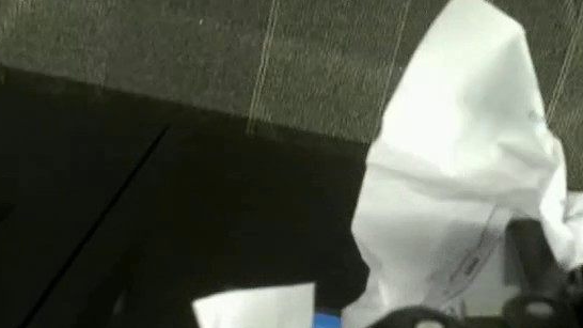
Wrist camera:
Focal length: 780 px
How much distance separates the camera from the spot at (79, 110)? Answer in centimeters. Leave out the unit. 76.7
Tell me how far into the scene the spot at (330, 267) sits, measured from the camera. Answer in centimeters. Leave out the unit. 56.1
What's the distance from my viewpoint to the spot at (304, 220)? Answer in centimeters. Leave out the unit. 63.2
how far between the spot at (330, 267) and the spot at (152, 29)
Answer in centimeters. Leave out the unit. 42.9
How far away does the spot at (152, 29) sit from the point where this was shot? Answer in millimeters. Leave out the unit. 884
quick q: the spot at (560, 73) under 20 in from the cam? no
